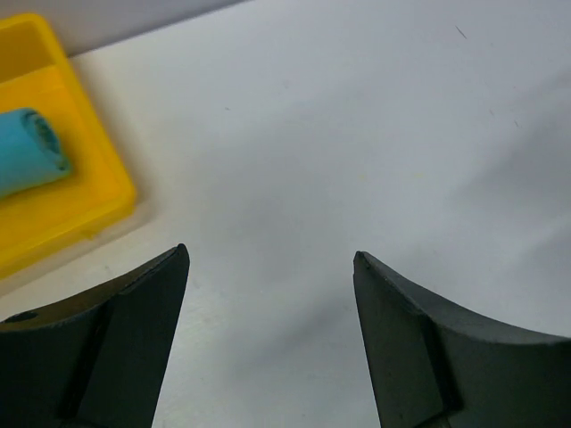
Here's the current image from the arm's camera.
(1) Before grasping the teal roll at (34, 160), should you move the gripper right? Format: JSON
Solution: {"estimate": false}
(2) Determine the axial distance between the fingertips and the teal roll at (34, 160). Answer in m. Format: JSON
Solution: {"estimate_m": 0.158}
